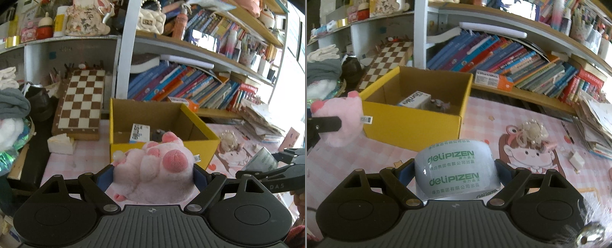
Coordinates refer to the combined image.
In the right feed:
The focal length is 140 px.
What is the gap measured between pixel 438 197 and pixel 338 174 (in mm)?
302

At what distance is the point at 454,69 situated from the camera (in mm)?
551

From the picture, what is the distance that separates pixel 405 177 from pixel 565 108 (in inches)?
26.20

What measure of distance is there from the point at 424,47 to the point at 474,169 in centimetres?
47.1

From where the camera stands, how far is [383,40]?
67.7 cm

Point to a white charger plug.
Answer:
(576, 159)

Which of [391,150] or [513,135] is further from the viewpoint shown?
[513,135]

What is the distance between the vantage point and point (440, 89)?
43.0 cm

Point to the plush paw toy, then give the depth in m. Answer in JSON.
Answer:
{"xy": [351, 116], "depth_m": 0.152}

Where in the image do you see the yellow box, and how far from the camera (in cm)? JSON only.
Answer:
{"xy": [413, 125], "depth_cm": 25.8}

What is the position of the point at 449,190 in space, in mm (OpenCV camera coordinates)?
(-3, 42, 87)

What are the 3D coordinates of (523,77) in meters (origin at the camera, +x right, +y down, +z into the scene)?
(0.280, -0.199, 0.505)

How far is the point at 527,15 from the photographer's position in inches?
12.79

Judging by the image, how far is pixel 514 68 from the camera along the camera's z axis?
1.629ft

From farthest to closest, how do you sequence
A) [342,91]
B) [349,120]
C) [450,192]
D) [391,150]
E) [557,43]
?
[557,43]
[342,91]
[391,150]
[349,120]
[450,192]

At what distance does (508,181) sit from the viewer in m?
0.09

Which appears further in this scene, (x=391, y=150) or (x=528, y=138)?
(x=528, y=138)

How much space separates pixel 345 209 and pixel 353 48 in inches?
31.56

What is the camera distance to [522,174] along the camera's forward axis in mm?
79

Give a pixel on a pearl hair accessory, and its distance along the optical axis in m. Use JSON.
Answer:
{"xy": [531, 133], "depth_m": 0.361}

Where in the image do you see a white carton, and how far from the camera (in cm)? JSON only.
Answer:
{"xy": [415, 100], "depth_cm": 39.1}

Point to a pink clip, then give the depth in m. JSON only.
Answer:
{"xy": [549, 146], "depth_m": 0.331}

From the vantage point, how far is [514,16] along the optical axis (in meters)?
0.32
